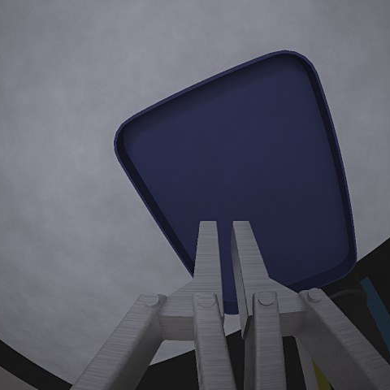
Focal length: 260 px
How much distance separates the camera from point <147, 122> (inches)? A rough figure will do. Roughly 8 in
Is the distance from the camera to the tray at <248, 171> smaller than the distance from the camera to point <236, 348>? Yes
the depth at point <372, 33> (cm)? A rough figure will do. Roughly 16 cm
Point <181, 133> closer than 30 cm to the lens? Yes
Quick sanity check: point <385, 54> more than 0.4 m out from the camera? No
